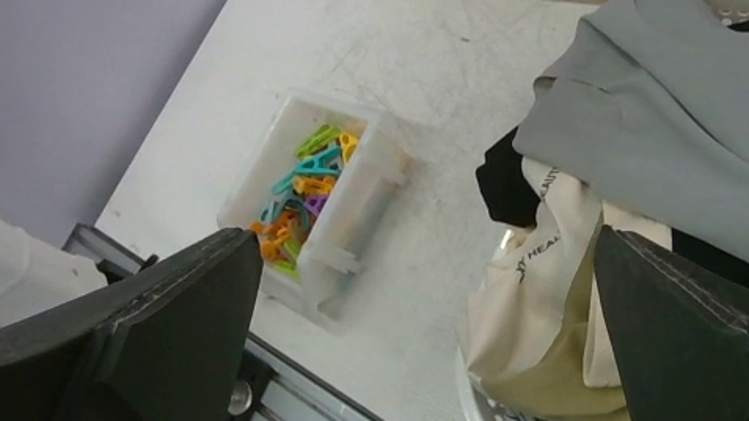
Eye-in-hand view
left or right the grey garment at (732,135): right
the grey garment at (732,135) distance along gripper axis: 0.13 metres
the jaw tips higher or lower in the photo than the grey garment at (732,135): lower
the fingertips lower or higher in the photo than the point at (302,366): higher
